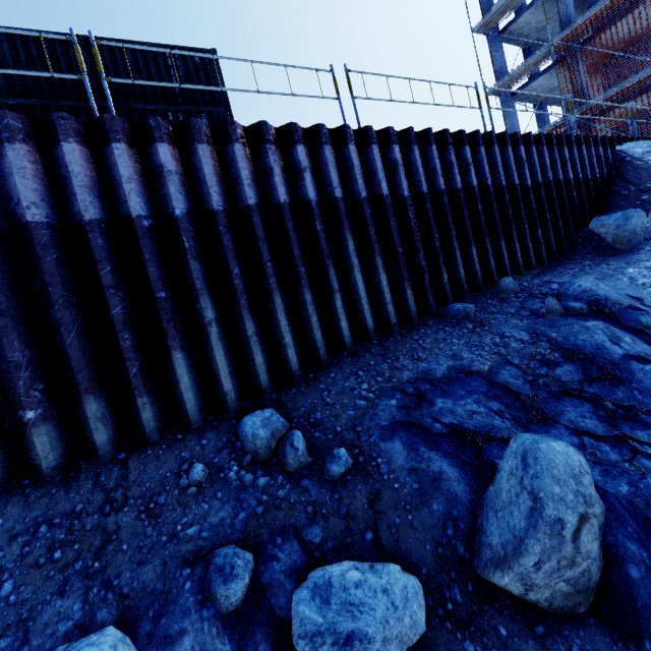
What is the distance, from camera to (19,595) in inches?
107

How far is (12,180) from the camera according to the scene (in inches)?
139

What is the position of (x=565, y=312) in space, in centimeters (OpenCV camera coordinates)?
(390, -21, 530)

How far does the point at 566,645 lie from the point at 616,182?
1183 cm

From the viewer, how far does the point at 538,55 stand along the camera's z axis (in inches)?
717

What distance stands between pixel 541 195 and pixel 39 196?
9864 mm

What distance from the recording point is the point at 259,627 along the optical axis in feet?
8.53

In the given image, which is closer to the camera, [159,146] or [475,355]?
[159,146]

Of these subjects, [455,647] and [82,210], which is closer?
[455,647]

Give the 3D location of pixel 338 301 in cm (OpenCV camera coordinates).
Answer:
(21, -39, 527)

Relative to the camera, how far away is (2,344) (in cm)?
341

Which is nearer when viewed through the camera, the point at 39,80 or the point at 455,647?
the point at 455,647

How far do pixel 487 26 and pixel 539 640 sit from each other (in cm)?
2979

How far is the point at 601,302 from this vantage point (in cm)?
533

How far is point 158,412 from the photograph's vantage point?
407 cm

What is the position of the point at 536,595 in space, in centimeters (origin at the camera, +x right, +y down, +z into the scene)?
(150, 192, 231)

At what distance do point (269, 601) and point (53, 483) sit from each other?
263 cm

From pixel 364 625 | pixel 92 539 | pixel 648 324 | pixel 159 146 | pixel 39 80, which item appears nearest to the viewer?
pixel 364 625

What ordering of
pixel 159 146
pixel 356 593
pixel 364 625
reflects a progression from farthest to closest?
pixel 159 146 > pixel 356 593 > pixel 364 625

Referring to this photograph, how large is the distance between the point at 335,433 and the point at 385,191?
4.27m

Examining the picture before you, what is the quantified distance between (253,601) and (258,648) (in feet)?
0.95

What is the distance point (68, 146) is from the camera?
3760mm

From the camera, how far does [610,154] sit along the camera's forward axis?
1008 cm
